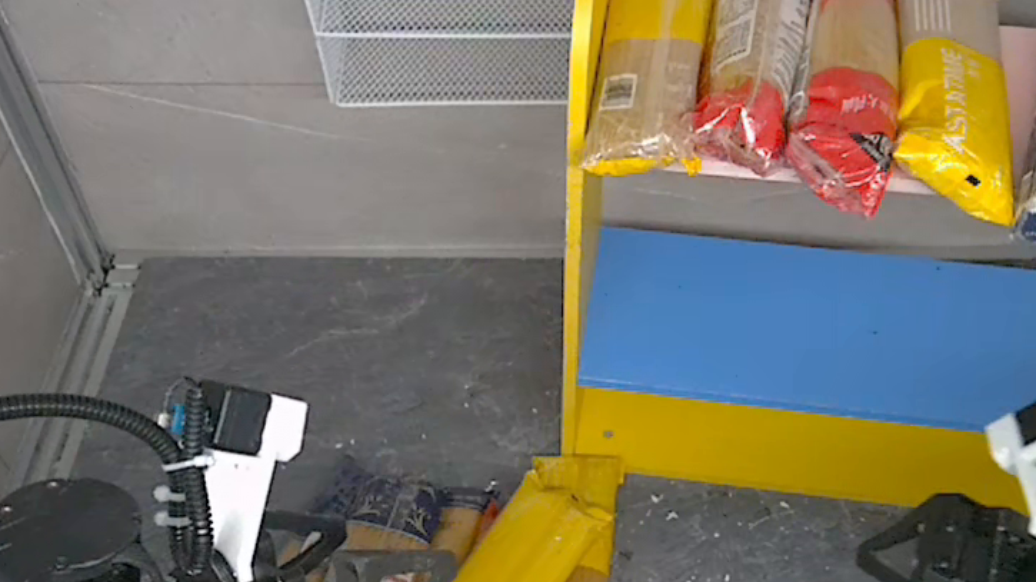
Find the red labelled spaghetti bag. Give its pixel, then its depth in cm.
(753, 136), 68.6 cm
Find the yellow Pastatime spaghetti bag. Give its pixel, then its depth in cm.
(963, 149), 68.1 cm
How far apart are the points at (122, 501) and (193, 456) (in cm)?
5.0
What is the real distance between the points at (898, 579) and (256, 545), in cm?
36.3
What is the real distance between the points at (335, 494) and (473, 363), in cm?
22.2
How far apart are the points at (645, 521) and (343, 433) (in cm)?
32.0
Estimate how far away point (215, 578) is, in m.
0.489
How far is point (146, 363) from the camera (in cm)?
113.6
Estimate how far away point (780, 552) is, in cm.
98.8
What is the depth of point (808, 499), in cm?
101.8
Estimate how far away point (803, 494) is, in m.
1.026
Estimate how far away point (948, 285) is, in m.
1.017
